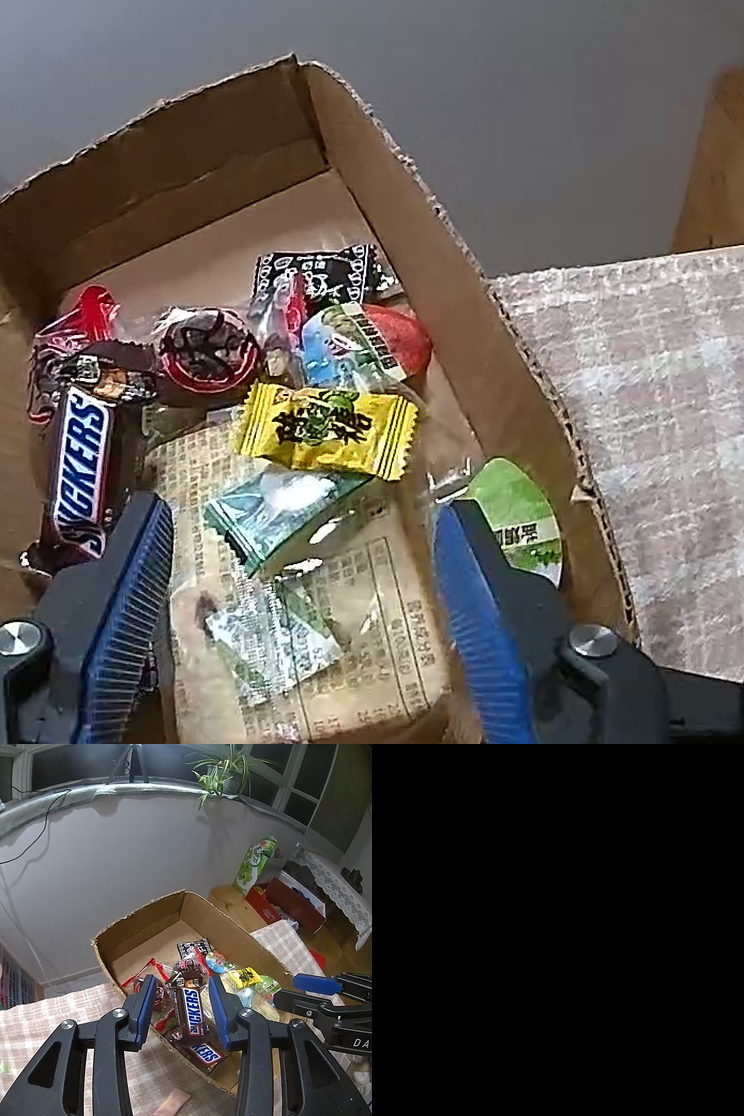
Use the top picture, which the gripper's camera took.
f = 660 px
<question>From this photo, how wide is the yellow candy packet at (x=329, y=428)?</question>
<answer>About 0.9 inches.</answer>
<question>The length of the yellow candy packet at (x=329, y=428) is what?</question>
<answer>About 1.9 inches.</answer>
<question>Which is closer to where the photo was taken from, the yellow candy packet at (x=329, y=428) or the black patterned sachet at (x=319, y=272)?</question>
<answer>The yellow candy packet.</answer>
<question>Estimate, in the real 3D scene, the distance from the green-lidded jelly cup at (x=516, y=528) to the black patterned sachet at (x=319, y=272).</question>
<answer>About 4.9 inches.</answer>
